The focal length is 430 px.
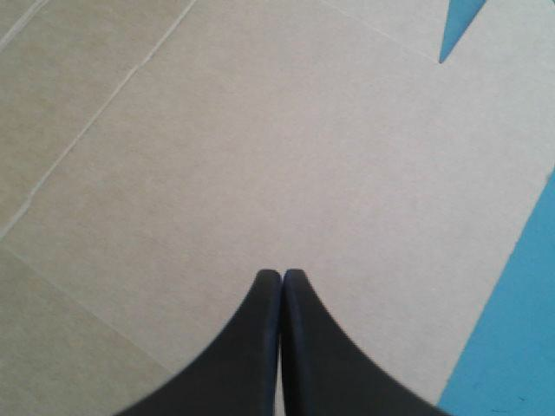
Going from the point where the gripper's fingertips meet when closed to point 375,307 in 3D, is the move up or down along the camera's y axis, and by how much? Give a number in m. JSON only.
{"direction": "down", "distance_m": 0.042}

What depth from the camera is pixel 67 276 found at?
0.905 ft

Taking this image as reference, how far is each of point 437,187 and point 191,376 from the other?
252mm

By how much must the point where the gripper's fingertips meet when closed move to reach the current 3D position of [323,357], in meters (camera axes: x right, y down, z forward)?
(0.007, -0.002, -0.045)

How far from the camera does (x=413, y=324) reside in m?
0.265

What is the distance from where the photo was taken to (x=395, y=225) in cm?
28.2

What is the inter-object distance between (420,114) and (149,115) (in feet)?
0.627

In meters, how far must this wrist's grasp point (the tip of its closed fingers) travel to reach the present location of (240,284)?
0.155

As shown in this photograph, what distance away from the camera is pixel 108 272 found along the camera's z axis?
0.276m

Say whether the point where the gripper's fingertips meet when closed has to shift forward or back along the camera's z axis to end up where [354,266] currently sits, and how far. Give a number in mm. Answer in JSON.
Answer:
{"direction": "forward", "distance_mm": 153}

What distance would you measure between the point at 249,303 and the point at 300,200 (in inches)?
7.57

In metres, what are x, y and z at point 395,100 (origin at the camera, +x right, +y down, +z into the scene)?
(0.084, -0.062, 0.306)

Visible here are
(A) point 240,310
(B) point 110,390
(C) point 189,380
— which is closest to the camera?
(C) point 189,380

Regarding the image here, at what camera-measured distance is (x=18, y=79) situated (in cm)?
31.4

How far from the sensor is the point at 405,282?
0.272m

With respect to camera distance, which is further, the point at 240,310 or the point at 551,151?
the point at 551,151

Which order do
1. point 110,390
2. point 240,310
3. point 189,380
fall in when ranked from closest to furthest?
point 189,380
point 240,310
point 110,390

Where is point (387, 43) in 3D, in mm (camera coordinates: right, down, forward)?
(82, -107, 318)

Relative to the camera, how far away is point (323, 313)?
9.4 centimetres

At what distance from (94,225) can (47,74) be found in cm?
12.1

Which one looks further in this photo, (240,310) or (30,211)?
(30,211)

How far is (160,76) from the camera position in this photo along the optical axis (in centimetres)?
31.4

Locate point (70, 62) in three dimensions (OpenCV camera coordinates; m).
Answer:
(-0.151, -0.092, 0.318)

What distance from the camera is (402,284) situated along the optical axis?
272 millimetres

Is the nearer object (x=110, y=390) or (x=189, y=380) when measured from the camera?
(x=189, y=380)

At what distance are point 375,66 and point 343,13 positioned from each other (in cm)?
5.0

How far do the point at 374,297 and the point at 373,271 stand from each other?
0.016 meters
